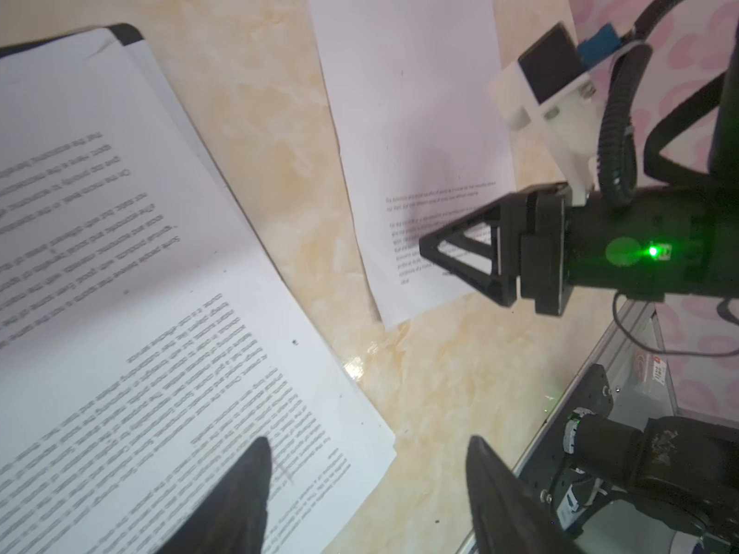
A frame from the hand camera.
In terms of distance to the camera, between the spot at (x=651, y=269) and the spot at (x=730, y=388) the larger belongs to the spot at (x=730, y=388).
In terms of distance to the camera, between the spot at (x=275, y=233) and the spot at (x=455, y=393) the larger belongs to the spot at (x=455, y=393).
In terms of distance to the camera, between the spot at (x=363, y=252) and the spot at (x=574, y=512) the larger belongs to the spot at (x=574, y=512).
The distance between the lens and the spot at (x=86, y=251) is 0.153 meters.
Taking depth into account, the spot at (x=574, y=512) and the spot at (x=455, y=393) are 0.248 meters apart.
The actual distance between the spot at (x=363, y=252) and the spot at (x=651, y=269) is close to 0.171 meters.
